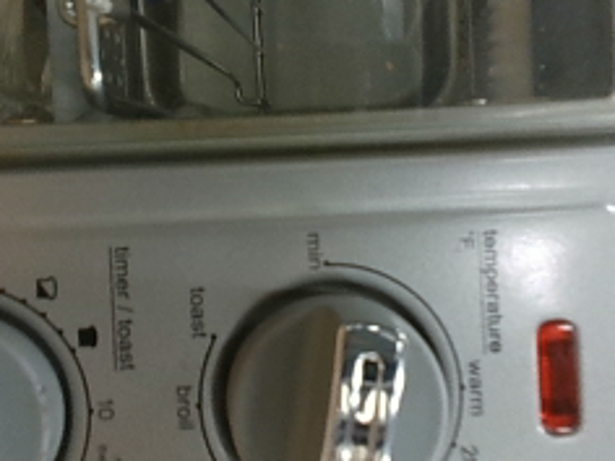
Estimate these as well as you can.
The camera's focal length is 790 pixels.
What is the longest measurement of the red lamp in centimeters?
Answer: 2.0 centimeters.
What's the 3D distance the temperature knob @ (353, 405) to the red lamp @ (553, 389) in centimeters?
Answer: 4.5 centimeters.
